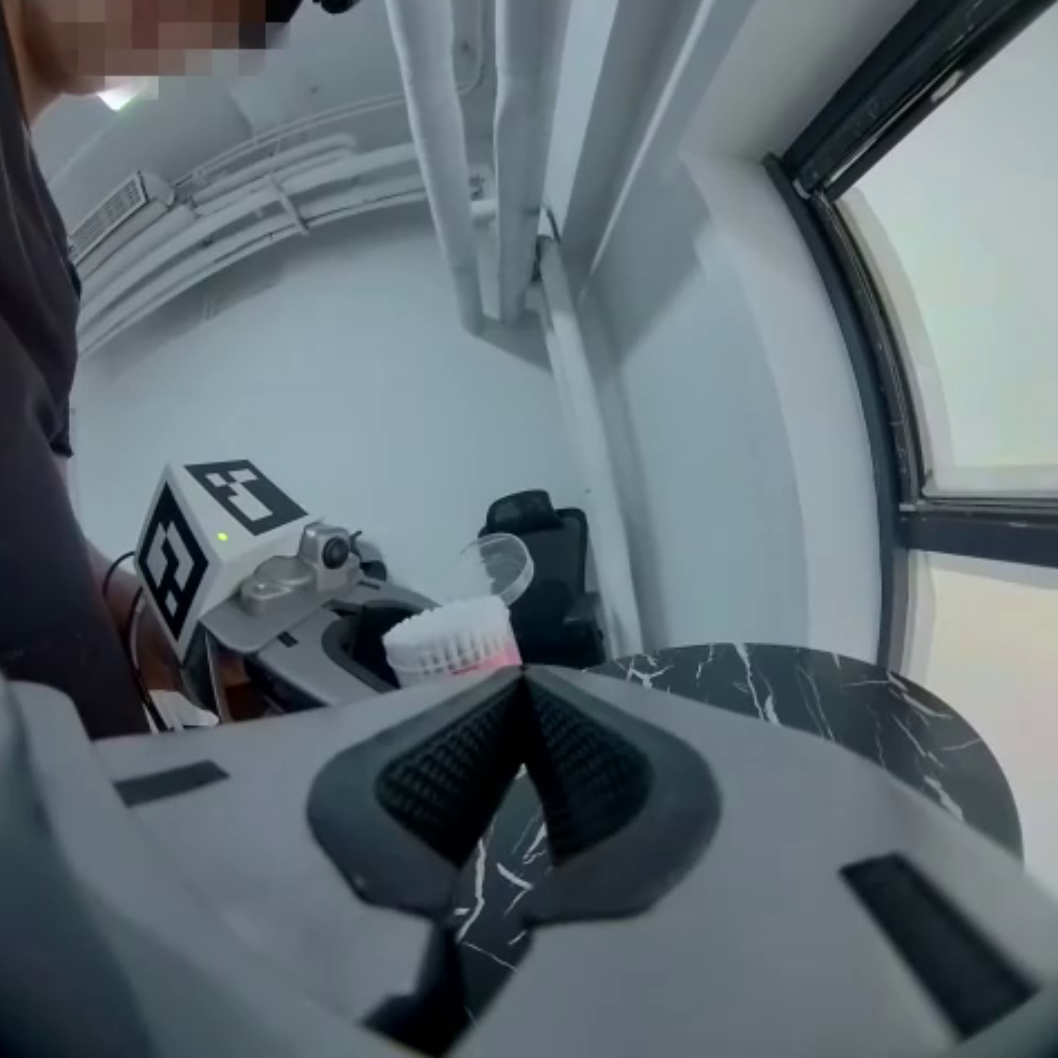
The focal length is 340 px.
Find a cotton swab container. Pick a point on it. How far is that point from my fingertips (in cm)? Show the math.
Where the fingertips would meet: pixel (509, 657), depth ~ 10.7 cm
Cotton swab container: pixel (458, 639), depth ~ 12.0 cm
Ahead = object depth - fingertip depth = 12.0 - 10.7 = 1.3 cm
Right of the fingertips ~ -2.0 cm
Down from the fingertips ~ 0.0 cm
Total distance = sqrt(ahead**2 + right**2 + down**2) = sqrt(1.3**2 + (-2.0)**2 + 0.0**2) = 2.4 cm
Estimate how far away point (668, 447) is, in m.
0.997
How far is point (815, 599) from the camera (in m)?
0.509
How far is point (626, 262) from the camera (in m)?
0.925
